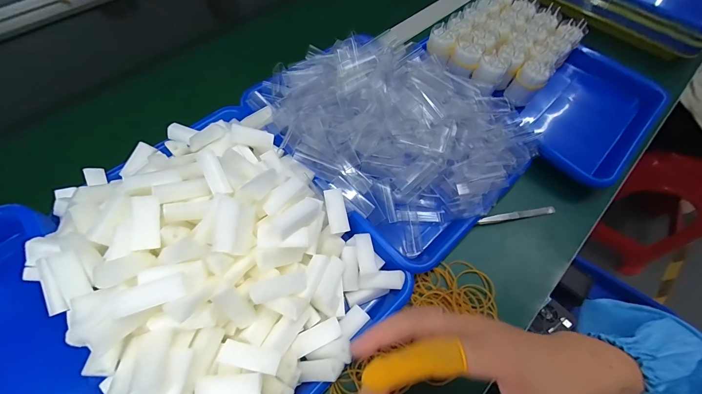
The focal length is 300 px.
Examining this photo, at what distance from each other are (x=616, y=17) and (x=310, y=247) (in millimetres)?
835

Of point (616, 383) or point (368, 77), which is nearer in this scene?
point (616, 383)

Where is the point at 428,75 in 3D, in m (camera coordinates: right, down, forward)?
(0.098, -0.154, 0.385)

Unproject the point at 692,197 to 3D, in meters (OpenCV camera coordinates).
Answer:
(1.047, 0.002, 0.932)

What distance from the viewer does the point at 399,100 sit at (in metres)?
0.39

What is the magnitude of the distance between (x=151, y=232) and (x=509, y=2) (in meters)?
0.61

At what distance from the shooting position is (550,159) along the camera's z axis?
417 mm

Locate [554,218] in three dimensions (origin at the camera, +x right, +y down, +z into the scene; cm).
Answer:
(26.5, 2.8, 39.5)

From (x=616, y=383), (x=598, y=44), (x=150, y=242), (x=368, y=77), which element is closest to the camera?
(x=616, y=383)

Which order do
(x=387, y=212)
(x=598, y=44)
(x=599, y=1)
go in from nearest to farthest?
(x=387, y=212) → (x=599, y=1) → (x=598, y=44)

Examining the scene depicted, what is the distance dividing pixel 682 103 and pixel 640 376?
3.425ft

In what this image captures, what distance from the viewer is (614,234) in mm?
1131

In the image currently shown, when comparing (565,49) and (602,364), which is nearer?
(602,364)

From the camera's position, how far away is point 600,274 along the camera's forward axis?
0.61 metres

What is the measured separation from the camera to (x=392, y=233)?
35.9cm

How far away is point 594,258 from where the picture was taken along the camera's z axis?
4.018ft

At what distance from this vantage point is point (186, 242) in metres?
0.26

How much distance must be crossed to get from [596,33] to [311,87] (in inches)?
28.29

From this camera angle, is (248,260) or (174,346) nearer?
(174,346)

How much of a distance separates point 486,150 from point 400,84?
0.447ft

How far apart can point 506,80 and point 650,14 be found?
400 millimetres

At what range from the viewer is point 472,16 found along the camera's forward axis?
0.48 metres

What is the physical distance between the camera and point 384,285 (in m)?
0.30
